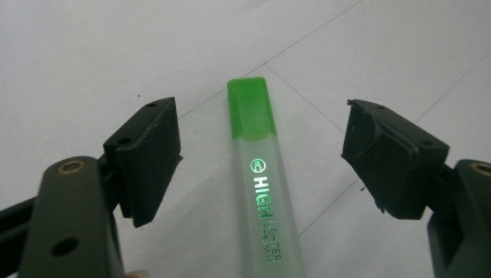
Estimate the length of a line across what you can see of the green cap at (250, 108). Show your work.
Real size: about 2.2 cm
Edge pixels: (230, 111), (270, 106)
Size in pixels = sqrt((270 - 230)^2 + (111 - 106)^2) = 40 px
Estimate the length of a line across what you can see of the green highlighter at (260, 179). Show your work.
Real size: about 2.3 cm
Edge pixels: (238, 182), (283, 176)
Size in pixels = sqrt((283 - 238)^2 + (182 - 176)^2) = 45 px
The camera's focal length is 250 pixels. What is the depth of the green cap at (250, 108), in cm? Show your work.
Distance = focal length * real size / size in pixels = 250 * 2.2 / 40 = 13.8 cm
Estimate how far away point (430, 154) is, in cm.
7.1
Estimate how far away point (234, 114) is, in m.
0.14
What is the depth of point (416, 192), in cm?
7.7
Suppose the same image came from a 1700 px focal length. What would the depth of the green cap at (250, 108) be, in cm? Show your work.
Distance = focal length * real size / size in pixels = 1700 * 2.2 / 40 = 93.5 cm
